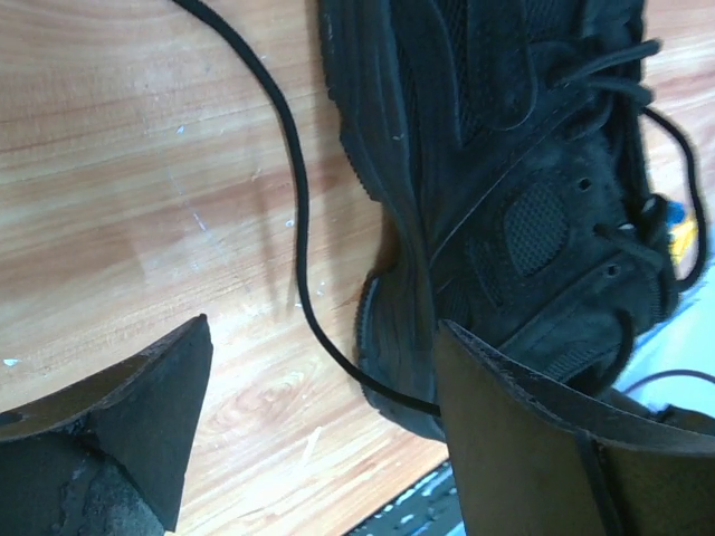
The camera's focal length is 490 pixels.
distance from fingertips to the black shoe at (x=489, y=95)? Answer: roughly 3.2 inches
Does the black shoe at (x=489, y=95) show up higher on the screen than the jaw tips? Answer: yes
